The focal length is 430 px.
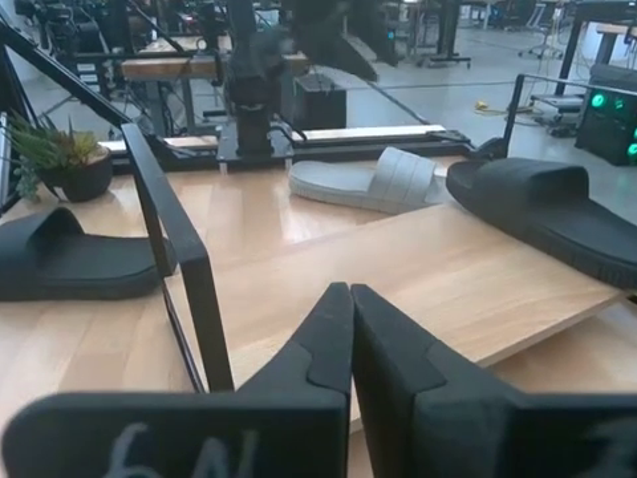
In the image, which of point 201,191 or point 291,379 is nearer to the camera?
point 291,379

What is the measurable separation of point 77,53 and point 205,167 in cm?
151.8

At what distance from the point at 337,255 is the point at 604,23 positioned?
3.795 m

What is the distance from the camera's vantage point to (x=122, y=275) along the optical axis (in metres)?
0.405

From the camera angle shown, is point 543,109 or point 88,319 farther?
point 543,109

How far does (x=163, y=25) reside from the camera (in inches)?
81.84

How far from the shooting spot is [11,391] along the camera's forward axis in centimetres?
31.8

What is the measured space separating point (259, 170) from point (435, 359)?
65.4cm

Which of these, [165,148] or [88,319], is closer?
[88,319]

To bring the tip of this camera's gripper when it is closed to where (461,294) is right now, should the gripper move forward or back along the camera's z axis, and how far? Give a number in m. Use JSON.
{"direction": "forward", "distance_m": 0.235}

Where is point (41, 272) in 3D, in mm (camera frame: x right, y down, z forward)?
(-262, 32, 404)

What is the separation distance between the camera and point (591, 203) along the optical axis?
418 mm

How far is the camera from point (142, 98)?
6.726ft

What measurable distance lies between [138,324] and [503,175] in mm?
365

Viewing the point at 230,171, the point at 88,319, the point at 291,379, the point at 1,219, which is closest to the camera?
the point at 291,379

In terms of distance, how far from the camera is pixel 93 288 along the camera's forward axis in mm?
401

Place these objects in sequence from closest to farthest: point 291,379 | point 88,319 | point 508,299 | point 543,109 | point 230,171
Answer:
point 291,379 → point 508,299 → point 88,319 → point 230,171 → point 543,109

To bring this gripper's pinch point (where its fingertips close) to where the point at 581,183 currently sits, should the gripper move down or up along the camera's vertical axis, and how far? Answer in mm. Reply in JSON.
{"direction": "up", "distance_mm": 71}

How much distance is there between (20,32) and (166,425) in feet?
2.462

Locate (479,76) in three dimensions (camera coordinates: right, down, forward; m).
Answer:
(1.656, -1.670, 4.461)

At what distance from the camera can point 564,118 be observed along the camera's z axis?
11.789ft

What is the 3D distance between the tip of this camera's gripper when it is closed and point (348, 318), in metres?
0.024

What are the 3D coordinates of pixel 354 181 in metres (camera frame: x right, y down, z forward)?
(0.050, -0.079, 0.598)

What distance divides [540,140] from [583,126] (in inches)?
12.29

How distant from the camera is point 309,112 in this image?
256.1cm

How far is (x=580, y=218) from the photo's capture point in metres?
0.395

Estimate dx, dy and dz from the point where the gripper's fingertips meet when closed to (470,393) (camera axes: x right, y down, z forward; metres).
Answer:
(0.012, 0.003, -0.051)
